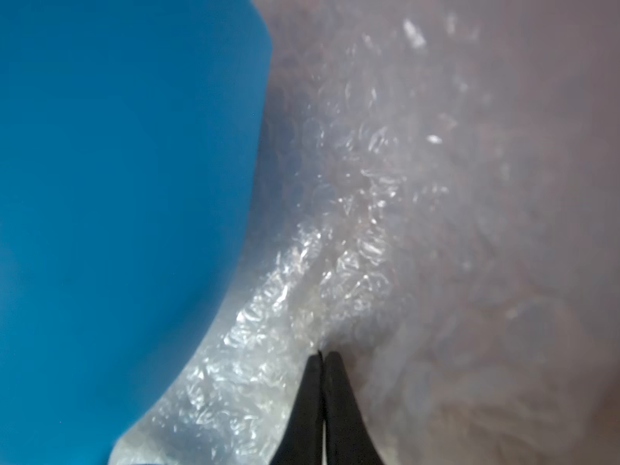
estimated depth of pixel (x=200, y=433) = 11 cm
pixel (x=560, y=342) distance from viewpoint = 7 cm
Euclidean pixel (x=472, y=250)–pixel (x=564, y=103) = 4 cm
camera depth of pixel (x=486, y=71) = 7 cm
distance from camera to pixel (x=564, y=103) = 7 cm
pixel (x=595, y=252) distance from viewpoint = 7 cm
